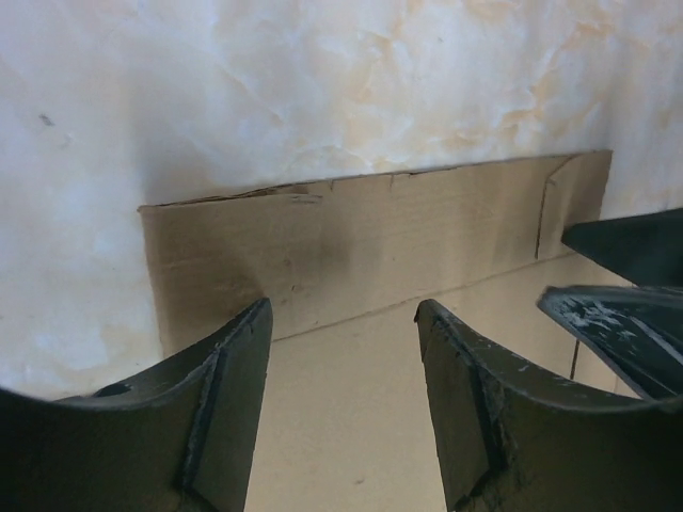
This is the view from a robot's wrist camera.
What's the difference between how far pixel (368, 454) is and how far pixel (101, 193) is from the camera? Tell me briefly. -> It's 3.4 in deeper.
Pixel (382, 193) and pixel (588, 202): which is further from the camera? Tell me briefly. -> Pixel (588, 202), I'd say.
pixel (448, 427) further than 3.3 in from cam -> Yes.
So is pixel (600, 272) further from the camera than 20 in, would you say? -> No.
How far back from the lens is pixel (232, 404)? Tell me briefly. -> Maybe 3.9 in.
